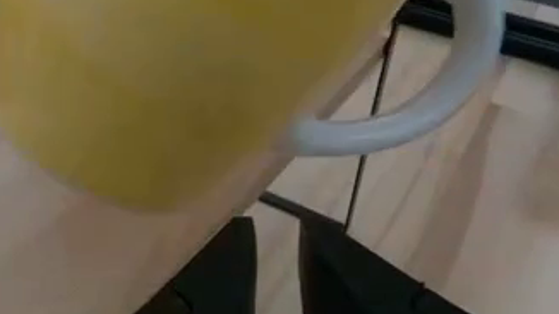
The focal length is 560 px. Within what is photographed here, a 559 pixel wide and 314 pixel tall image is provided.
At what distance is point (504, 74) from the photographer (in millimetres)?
610

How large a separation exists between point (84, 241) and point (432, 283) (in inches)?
10.23

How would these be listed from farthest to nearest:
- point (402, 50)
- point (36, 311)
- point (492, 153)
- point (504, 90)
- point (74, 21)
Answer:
1. point (402, 50)
2. point (504, 90)
3. point (492, 153)
4. point (36, 311)
5. point (74, 21)

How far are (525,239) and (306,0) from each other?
0.368m

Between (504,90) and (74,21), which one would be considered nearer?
(74,21)

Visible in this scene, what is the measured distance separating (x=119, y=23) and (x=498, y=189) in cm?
41.2

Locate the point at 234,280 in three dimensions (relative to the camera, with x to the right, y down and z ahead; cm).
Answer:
(-0.6, 1.7, 7.7)

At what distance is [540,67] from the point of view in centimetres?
63.1

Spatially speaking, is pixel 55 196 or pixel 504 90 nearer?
pixel 55 196

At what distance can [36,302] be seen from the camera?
15.4 centimetres

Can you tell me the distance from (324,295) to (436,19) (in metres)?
0.648

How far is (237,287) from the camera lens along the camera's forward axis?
75 millimetres

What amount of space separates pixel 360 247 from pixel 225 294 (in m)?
0.028

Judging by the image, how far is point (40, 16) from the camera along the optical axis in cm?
9.9

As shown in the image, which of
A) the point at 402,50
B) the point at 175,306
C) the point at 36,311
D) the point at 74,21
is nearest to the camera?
the point at 175,306

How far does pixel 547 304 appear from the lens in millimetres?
366

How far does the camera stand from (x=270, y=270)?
1.194 feet

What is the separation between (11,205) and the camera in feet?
0.600

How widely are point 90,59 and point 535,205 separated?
16.40 inches

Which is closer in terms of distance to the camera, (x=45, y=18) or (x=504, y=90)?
(x=45, y=18)

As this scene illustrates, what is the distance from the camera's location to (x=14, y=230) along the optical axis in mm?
174

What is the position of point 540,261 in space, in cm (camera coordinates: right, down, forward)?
(17.9, 7.2, 39.6)

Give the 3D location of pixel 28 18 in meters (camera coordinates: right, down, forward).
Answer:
(-0.048, -0.026, 0.101)
